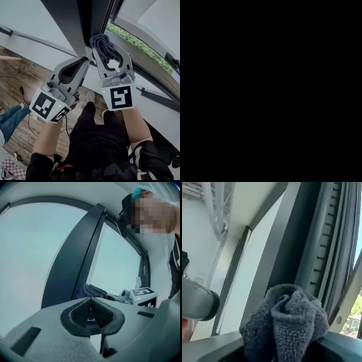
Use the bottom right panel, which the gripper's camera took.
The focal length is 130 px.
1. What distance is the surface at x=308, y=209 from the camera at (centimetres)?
15.9 cm.
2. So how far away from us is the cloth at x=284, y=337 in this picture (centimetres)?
6.3 cm.
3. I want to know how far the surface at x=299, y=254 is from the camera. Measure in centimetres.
15.4 cm.
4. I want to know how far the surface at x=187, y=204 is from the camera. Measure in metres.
3.167 m.
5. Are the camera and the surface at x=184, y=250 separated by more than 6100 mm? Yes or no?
No.
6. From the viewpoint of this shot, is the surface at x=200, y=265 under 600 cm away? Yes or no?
Yes.
